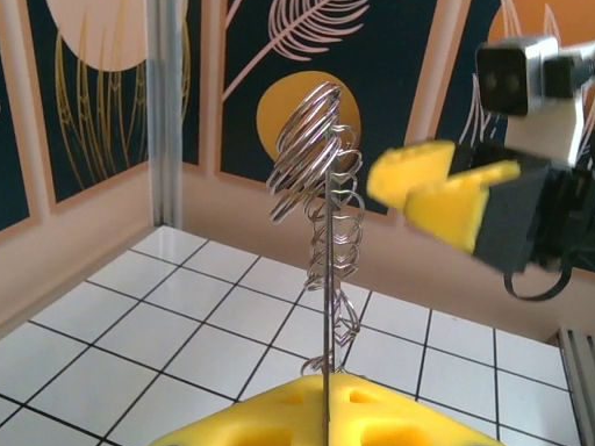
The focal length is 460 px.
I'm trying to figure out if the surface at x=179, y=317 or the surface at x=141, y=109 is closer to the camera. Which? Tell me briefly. The surface at x=179, y=317 sits closer.
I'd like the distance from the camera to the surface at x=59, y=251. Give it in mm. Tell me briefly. Maybe 681 mm.
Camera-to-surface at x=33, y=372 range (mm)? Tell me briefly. It's about 535 mm away.
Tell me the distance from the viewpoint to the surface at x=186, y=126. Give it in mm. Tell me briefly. I'd say 821 mm.
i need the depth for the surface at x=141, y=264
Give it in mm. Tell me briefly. The camera is 742 mm from the surface at x=141, y=264.
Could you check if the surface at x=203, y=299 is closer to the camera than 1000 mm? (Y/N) Y.
